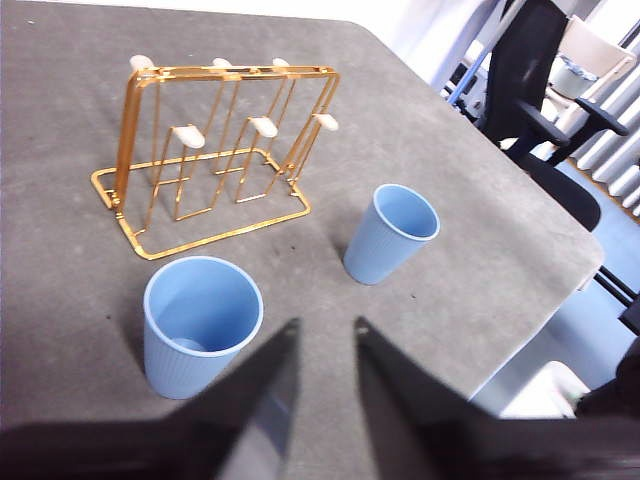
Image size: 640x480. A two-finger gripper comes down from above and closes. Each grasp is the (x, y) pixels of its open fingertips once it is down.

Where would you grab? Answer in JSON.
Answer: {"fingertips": [[361, 203], [426, 252]]}

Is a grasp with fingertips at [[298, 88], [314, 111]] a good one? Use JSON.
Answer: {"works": false, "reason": "off_balance"}

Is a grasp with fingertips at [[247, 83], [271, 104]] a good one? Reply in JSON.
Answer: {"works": true}

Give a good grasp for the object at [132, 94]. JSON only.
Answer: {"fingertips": [[247, 83], [262, 103]]}

